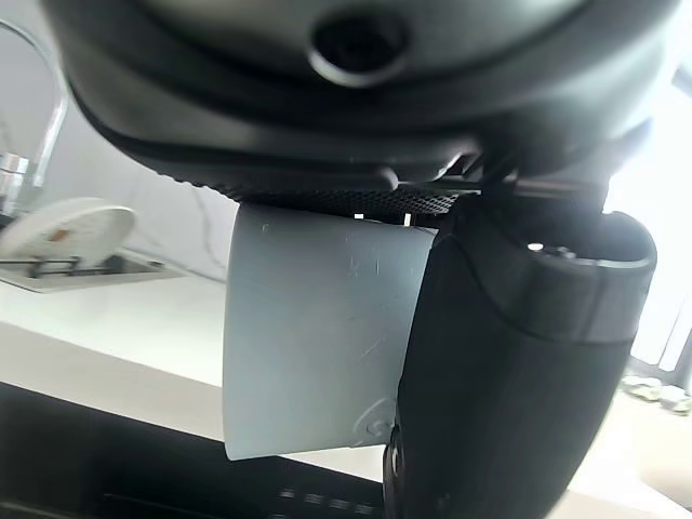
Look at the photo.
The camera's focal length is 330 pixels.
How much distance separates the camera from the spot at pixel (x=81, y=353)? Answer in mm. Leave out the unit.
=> 239
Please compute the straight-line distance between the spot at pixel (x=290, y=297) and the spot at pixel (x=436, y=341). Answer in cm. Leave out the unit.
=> 4.1
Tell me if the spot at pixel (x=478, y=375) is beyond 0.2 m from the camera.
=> Nope.
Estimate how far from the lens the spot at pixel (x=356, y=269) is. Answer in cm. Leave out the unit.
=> 9.7
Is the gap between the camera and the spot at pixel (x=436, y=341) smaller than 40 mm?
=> Nope.
